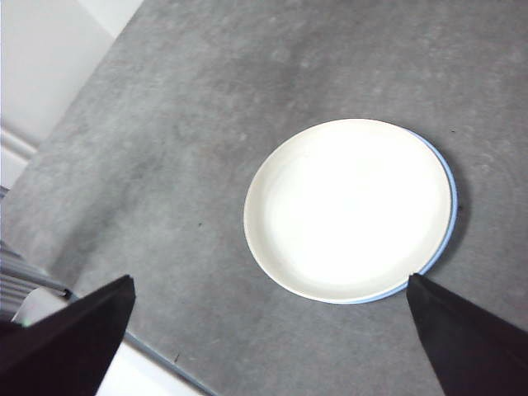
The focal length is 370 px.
### Quick check: the white plate wider than 4 inches? Return a boolean.
True

### Quick one: depth of the white plate?
The white plate sits 15.5 inches from the camera.

